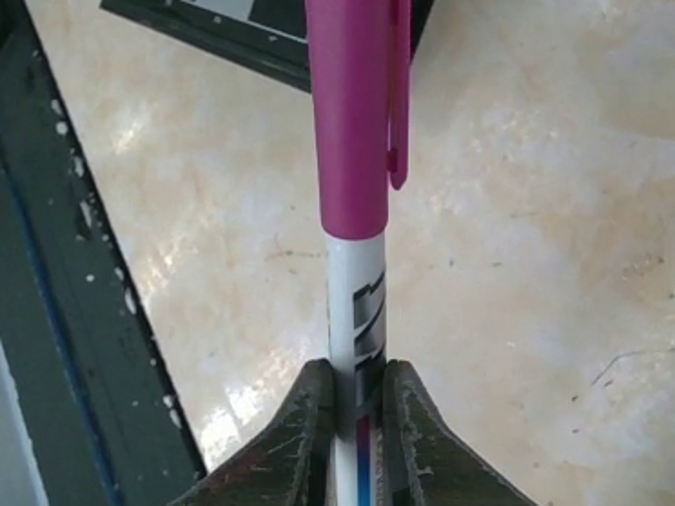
Operator: Of point (107, 189) and the white pen at (361, 309), which sits deeper in the scene?
Robot: point (107, 189)
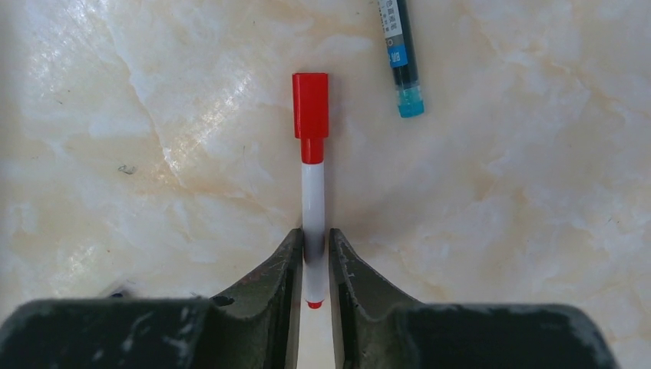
Operator: Of point (628, 250) and the red cap at (310, 105), which sits deeper in the scene?
Robot: point (628, 250)
